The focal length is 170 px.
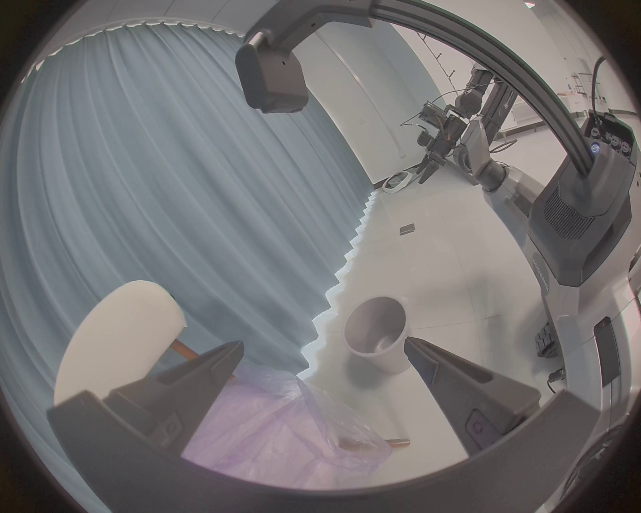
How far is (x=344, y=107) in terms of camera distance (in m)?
1.77

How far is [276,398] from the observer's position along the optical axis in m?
0.23

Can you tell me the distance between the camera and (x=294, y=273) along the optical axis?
868mm

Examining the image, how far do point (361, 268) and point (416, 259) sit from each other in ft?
1.27

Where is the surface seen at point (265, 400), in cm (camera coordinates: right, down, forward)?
(-9.5, 24.8, 23.8)

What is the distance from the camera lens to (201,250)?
1.926 feet

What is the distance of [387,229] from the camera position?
1373 mm

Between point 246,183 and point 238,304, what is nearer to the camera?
point 238,304

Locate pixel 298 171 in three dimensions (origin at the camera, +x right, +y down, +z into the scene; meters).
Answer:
(-0.153, -0.588, 1.122)

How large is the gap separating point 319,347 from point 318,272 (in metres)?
0.44

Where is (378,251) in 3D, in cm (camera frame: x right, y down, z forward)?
(42.3, -3.7, 122.0)

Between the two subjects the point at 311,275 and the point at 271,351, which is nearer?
the point at 271,351

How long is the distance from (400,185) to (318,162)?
3.399 ft

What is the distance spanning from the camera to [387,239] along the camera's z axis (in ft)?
4.14

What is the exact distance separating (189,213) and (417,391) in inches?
39.79

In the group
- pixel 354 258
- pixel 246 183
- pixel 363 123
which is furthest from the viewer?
pixel 363 123

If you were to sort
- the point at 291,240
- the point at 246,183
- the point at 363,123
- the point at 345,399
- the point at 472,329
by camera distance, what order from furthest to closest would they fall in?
the point at 363,123 > the point at 291,240 > the point at 246,183 > the point at 345,399 > the point at 472,329

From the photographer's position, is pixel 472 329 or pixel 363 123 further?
pixel 363 123

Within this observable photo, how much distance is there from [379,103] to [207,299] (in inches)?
100.95

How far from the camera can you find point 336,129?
6.053 feet

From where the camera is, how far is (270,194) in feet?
2.91

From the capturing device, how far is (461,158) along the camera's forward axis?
33.4 cm

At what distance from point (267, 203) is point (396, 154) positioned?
1.95 metres
